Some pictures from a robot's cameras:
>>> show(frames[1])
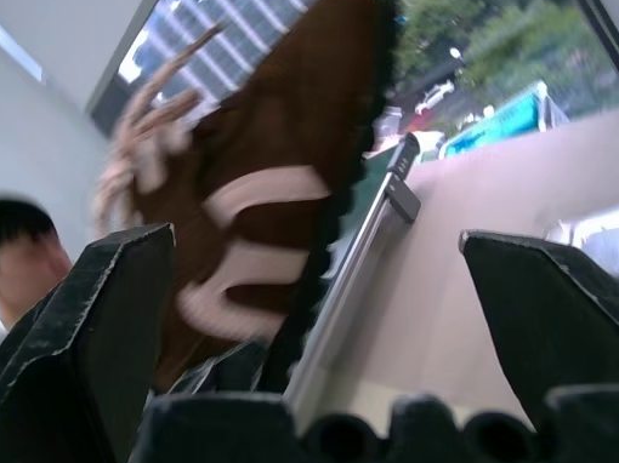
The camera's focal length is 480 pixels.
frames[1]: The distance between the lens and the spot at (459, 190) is 62.5 centimetres.
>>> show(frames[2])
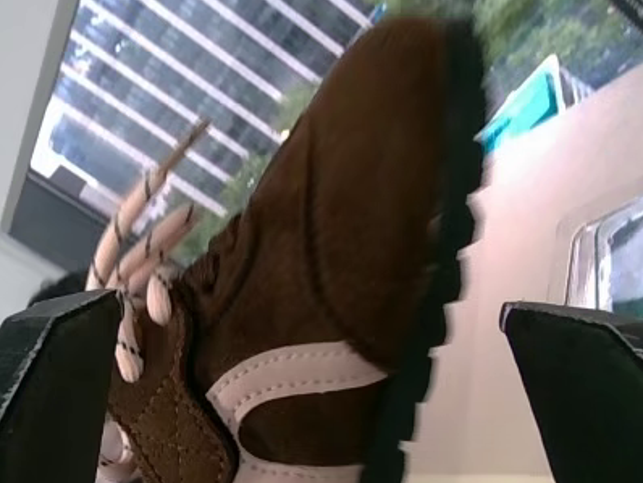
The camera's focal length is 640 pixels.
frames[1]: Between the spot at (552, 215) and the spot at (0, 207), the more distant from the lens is the spot at (0, 207).
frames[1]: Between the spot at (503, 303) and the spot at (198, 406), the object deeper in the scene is the spot at (503, 303).
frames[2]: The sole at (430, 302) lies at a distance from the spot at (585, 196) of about 45.4 centimetres.
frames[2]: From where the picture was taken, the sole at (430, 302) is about 12.7 centimetres away.
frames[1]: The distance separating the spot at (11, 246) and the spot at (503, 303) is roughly 95.9 centimetres.
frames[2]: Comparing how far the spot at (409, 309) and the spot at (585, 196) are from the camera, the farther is the spot at (585, 196).
